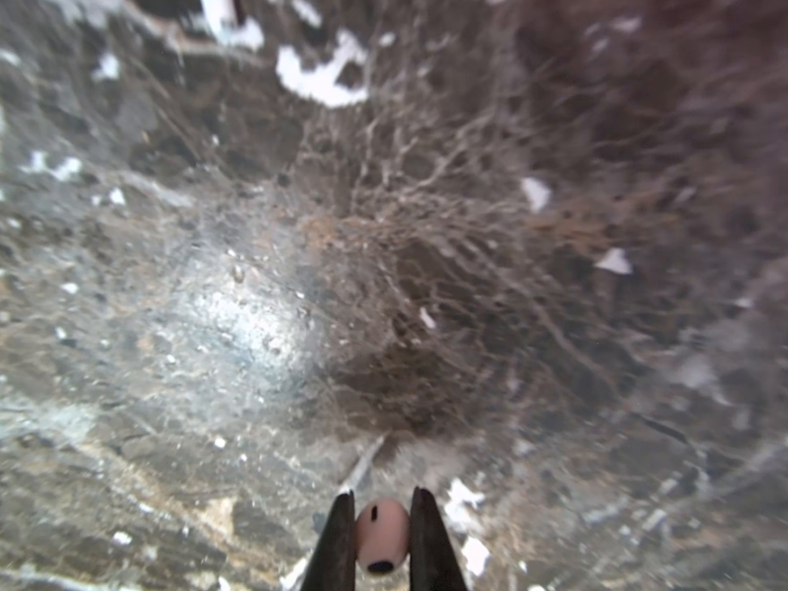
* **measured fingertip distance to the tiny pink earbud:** 1.2cm.
